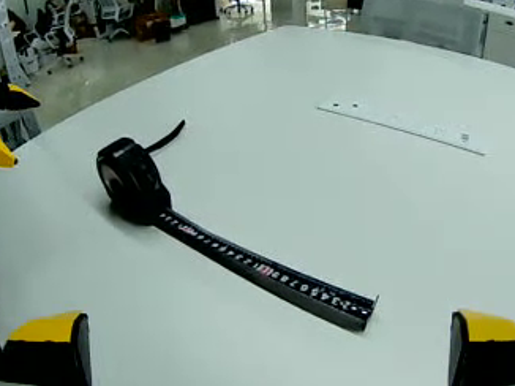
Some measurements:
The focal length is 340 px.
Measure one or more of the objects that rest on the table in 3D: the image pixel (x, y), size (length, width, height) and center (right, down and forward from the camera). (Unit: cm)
1. black tape measure: [128, 173]; [30.3, 7.0, 8.0]; [-3.3, 2.6, 30.7] cm

